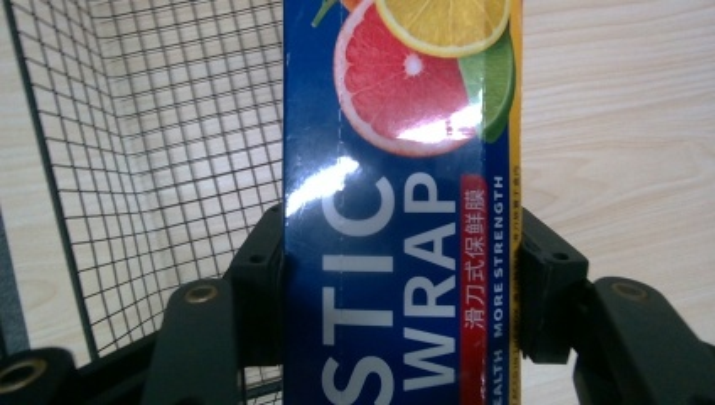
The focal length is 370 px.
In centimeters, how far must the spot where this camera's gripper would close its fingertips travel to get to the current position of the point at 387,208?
3.9

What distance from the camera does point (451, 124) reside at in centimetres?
7.5

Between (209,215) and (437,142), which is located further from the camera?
(209,215)

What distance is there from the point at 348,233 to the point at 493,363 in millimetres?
40

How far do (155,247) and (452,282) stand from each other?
8.93 inches

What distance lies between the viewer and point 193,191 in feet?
0.80

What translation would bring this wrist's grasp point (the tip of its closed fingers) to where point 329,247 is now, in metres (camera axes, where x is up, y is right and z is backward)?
(-0.002, -0.015, 0.037)

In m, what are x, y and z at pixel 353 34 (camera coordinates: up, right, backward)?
(0.035, -0.001, -0.076)

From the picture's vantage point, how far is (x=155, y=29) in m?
0.24

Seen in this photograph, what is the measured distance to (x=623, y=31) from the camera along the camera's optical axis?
0.27m

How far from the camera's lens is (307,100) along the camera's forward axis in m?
0.08

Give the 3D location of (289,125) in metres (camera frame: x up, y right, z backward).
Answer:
(0.016, -0.014, -0.077)

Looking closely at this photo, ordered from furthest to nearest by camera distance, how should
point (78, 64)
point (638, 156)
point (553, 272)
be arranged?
point (638, 156), point (78, 64), point (553, 272)

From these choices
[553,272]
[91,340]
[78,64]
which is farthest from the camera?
[78,64]

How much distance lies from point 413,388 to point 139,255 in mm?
226

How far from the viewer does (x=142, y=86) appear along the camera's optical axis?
241 millimetres

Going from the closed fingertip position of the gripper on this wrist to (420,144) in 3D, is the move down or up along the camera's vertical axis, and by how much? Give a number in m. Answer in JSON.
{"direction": "up", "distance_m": 0.019}

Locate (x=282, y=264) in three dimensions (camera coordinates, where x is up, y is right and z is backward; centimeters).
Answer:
(-1.3, -1.6, -7.7)

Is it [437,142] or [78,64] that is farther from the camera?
[78,64]

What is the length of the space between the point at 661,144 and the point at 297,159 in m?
0.31

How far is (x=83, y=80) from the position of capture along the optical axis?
0.757 ft

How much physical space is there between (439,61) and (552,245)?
0.04 metres

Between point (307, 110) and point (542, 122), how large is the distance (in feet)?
0.78

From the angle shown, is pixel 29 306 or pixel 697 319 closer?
pixel 29 306

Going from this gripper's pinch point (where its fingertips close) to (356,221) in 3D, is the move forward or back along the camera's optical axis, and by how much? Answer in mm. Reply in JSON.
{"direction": "back", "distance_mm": 38}

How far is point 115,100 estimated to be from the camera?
0.785ft

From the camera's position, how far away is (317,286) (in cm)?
7.6
